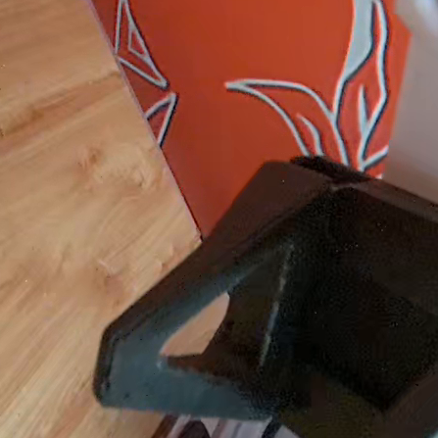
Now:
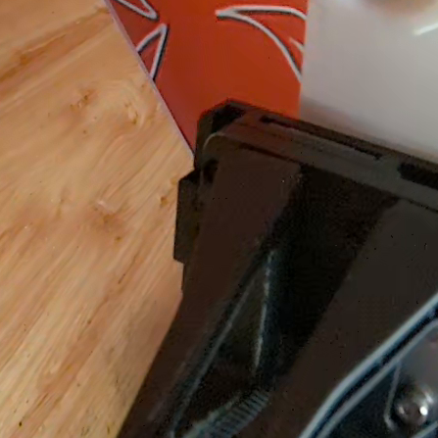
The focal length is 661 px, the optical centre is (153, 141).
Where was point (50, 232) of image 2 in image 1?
[50, 288]
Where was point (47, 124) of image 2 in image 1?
[54, 180]
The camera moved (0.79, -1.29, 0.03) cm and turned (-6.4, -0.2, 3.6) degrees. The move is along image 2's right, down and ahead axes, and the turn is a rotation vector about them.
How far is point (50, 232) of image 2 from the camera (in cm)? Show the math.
In image 1: (50, 288)
Lens distortion: small, but non-square pixels can throw off triangulation
Depth by eye: about 50.6 cm
